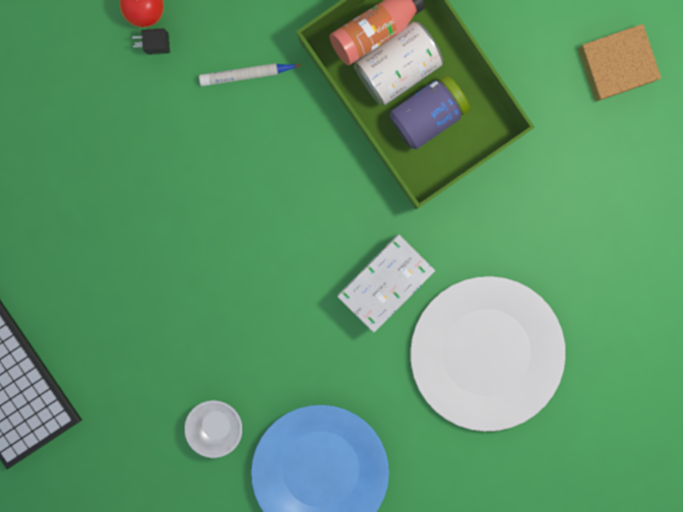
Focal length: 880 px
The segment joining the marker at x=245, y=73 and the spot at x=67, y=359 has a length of 50 centimetres.
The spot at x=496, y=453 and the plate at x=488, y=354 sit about 15 centimetres from each other.
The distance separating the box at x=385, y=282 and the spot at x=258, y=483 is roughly 35 centimetres.
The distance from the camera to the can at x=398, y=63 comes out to 123 centimetres.
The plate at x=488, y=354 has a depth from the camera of 131 centimetres.
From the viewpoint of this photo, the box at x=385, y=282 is 125 centimetres away.
